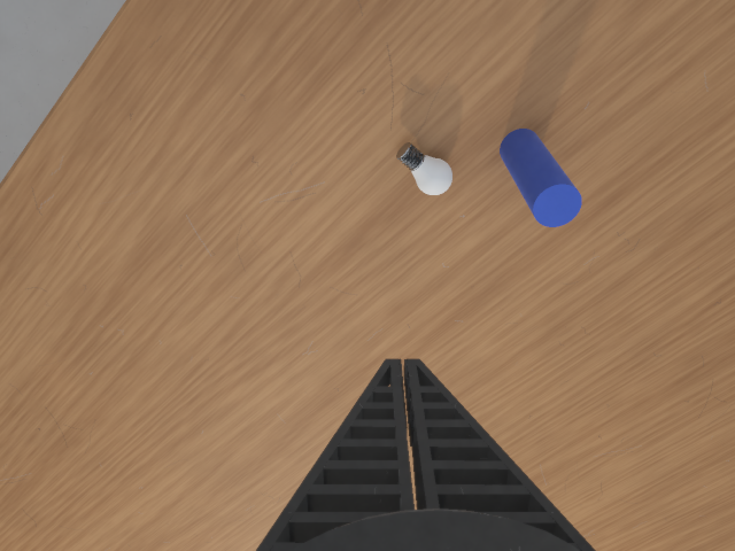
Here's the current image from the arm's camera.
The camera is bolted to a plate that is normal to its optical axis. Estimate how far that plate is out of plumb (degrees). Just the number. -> 55
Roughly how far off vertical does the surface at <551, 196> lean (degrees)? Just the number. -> 90
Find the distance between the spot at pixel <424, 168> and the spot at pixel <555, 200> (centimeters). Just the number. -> 8.0
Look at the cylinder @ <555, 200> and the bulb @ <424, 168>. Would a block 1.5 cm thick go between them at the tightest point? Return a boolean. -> true
